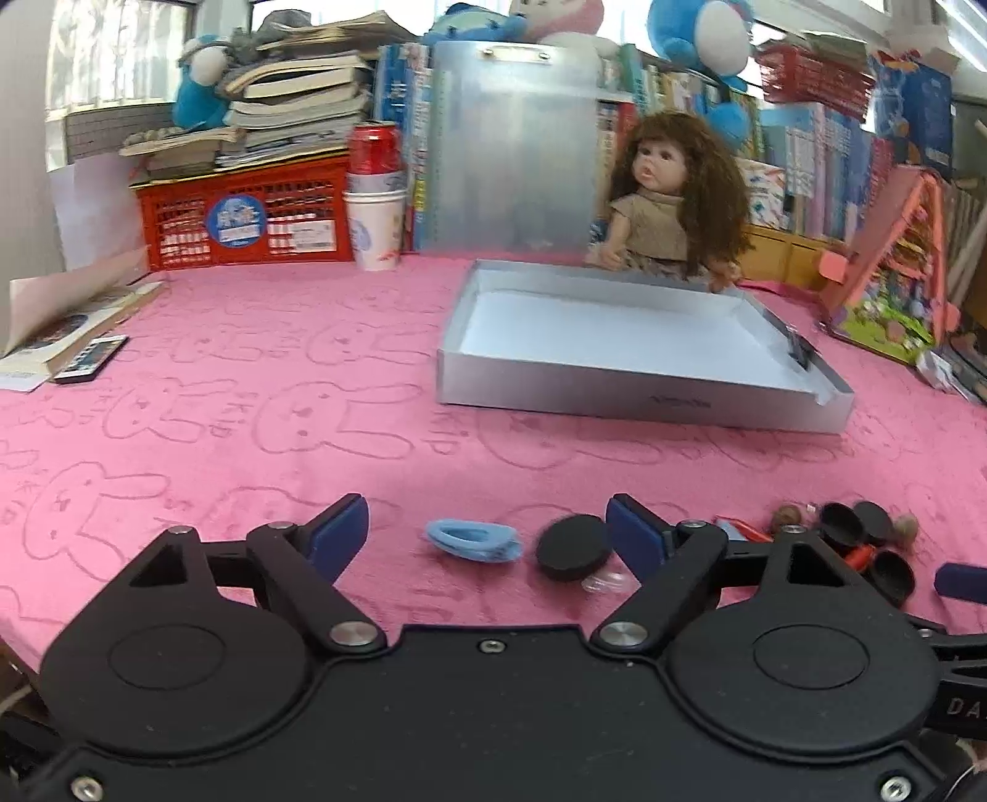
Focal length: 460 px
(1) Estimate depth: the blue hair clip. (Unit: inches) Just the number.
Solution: 7.3
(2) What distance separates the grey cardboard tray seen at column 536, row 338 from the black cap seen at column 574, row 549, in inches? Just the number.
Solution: 9.0
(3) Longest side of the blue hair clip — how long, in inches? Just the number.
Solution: 1.6
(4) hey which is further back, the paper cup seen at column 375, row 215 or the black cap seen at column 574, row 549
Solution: paper cup
